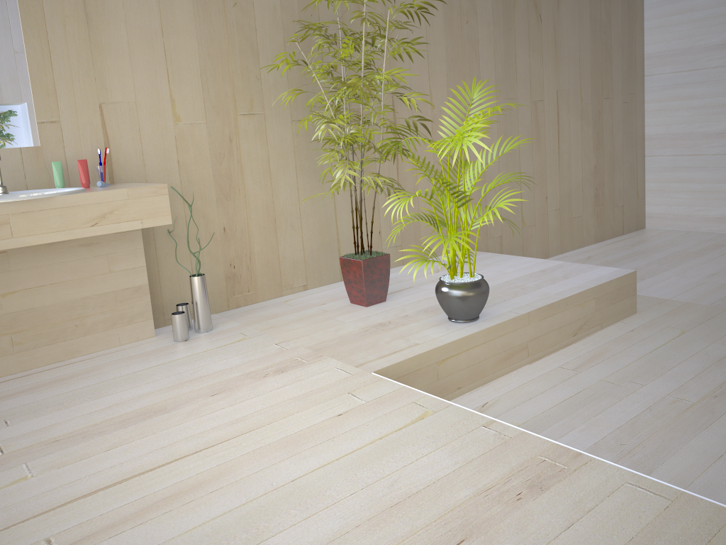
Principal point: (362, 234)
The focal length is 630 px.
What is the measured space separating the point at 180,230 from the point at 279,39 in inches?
49.0

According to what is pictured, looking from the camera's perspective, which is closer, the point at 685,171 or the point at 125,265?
the point at 125,265

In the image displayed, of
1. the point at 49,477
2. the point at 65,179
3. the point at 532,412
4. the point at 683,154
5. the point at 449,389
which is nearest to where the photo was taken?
the point at 49,477

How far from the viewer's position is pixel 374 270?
3.37 m

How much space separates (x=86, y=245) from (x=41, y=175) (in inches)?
15.0

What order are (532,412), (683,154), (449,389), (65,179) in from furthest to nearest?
(683,154)
(65,179)
(449,389)
(532,412)

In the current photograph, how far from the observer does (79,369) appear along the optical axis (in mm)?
2760

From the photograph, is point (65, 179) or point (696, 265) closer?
point (65, 179)

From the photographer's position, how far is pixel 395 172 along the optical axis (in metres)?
4.27

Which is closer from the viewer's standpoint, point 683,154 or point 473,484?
point 473,484

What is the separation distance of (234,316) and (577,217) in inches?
141

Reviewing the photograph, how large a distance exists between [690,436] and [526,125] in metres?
3.29

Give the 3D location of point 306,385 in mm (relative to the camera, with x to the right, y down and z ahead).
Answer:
(-213, 571, 2376)

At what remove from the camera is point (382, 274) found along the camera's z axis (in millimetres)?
3416

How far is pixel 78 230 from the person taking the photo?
8.23 feet

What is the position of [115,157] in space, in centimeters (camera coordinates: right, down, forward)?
(-122, -38, 310)

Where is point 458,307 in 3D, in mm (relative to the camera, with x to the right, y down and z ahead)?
(444, 338, 2920)

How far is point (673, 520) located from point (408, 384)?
4.18 ft

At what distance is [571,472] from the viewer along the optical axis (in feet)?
5.43

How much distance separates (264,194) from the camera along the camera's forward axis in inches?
144

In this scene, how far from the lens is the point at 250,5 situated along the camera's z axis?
138 inches

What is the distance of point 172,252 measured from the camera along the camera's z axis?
3.32 m

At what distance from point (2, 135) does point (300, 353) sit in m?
1.64
